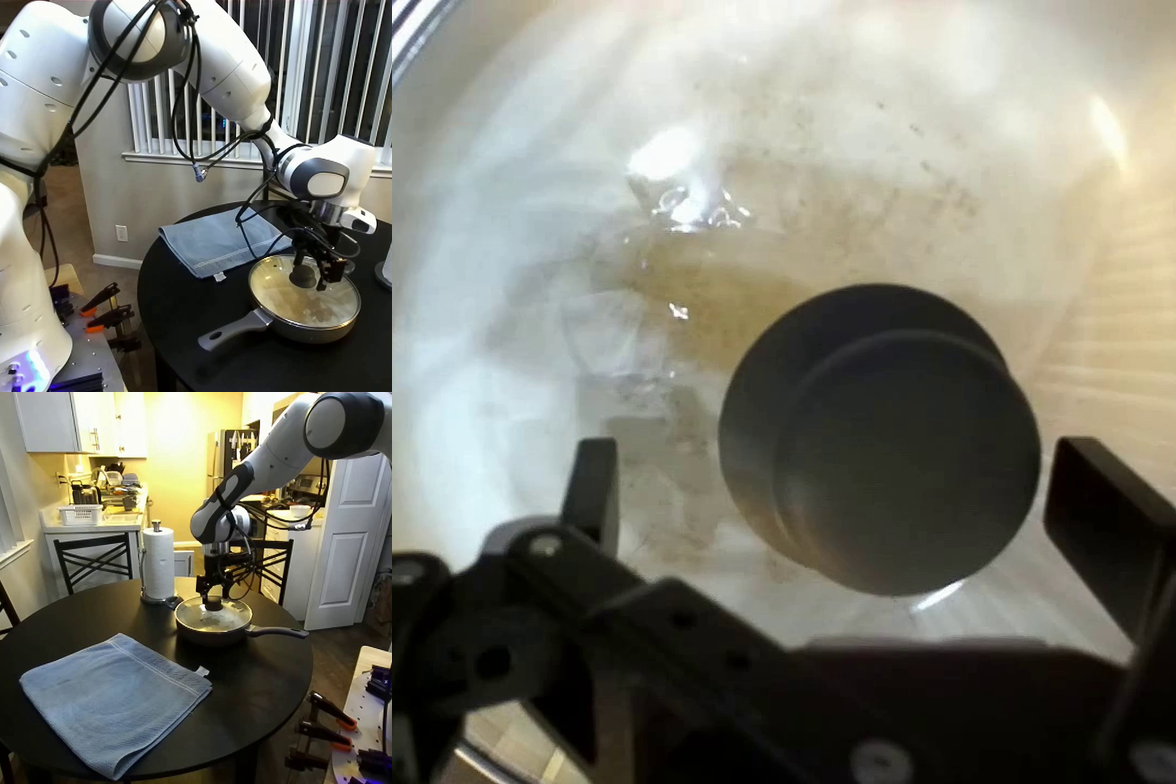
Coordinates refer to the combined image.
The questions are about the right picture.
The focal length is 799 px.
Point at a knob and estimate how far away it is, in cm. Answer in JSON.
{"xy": [905, 461], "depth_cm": 14.7}
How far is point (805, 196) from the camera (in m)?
0.250
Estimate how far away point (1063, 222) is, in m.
0.253
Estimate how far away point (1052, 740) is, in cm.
8.3
